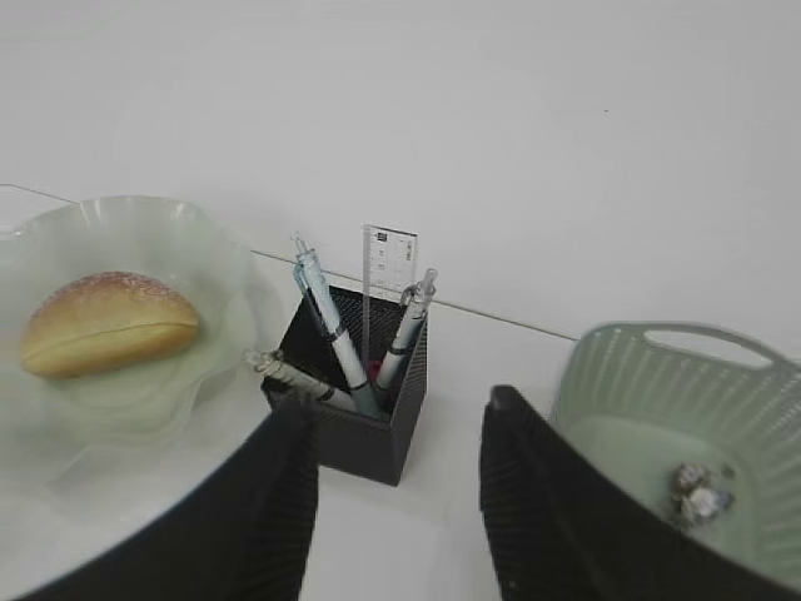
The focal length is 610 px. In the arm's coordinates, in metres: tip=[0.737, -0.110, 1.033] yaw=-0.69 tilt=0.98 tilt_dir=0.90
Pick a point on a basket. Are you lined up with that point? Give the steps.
Basket: at (646, 406)
Spot straight below the gripper: (404, 573)
Offset right in the picture ≈ 0.162 m
Offset up in the picture ≈ 0.093 m
Picture right, in the arm's axes = (cos(yaw), sin(yaw)) = (cos(-0.69), sin(-0.69)) = (0.771, -0.637)
Picture up, in the arm's axes = (-sin(yaw), cos(yaw)) = (0.637, 0.771)
Move = offset right × picture right + offset up × picture up = 0.162 × (0.771, -0.637) + 0.093 × (0.637, 0.771) = (0.184, -0.031) m
Goal = tip + move = (0.737, -0.110) + (0.184, -0.031) = (0.921, -0.141) m
Length of the move = √(0.184² + (-0.031)²) = 0.187 m
Lined up (within 0.02 m)? 0.187 ≥ 0.02, so no
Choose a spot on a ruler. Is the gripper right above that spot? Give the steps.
Ruler: at (391, 249)
Spot straight below the gripper: (404, 573)
Offset right in the picture ≈ -0.002 m
Offset up in the picture ≈ 0.139 m
Picture right, in the arm's axes = (cos(yaw), sin(yaw)) = (cos(-0.69), sin(-0.69)) = (0.771, -0.637)
Picture up, in the arm's axes = (-sin(yaw), cos(yaw)) = (0.637, 0.771)
Move = offset right × picture right + offset up × picture up = -0.002 × (0.771, -0.637) + 0.139 × (0.637, 0.771) = (0.087, 0.108) m
Goal = tip + move = (0.737, -0.110) + (0.087, 0.108) = (0.824, -0.002) m
Length of the move = √(0.087² + 0.108²) = 0.139 m
Lined up (within 0.02 m)? 0.139 ≥ 0.02, so no
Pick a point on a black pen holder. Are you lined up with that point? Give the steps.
Black pen holder: at (359, 445)
Spot straight below the gripper: (404, 573)
Offset right in the picture ≈ -0.023 m
Offset up in the picture ≈ 0.060 m
Picture right, in the arm's axes = (cos(yaw), sin(yaw)) = (cos(-0.69), sin(-0.69)) = (0.771, -0.637)
Picture up, in the arm's axes = (-sin(yaw), cos(yaw)) = (0.637, 0.771)
Move = offset right × picture right + offset up × picture up = -0.023 × (0.771, -0.637) + 0.060 × (0.637, 0.771) = (0.020, 0.061) m
Goal = tip + move = (0.737, -0.110) + (0.020, 0.061) = (0.757, -0.049) m
Length of the move = √(0.020² + 0.061²) = 0.064 m
Lined up (within 0.02 m)? 0.064 ≥ 0.02, so no
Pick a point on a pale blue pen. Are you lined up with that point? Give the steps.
Pale blue pen: at (309, 278)
Spot straight below the gripper: (404, 573)
Offset right in the picture ≈ -0.049 m
Offset up in the picture ≈ 0.138 m
Picture right, in the arm's axes = (cos(yaw), sin(yaw)) = (cos(-0.69), sin(-0.69)) = (0.771, -0.637)
Picture up, in the arm's axes = (-sin(yaw), cos(yaw)) = (0.637, 0.771)
Move = offset right × picture right + offset up × picture up = -0.049 × (0.771, -0.637) + 0.138 × (0.637, 0.771) = (0.050, 0.138) m
Goal = tip + move = (0.737, -0.110) + (0.050, 0.138) = (0.787, 0.028) m
Length of the move = √(0.050² + 0.138²) = 0.147 m
Lined up (within 0.02 m)? 0.147 ≥ 0.02, so no
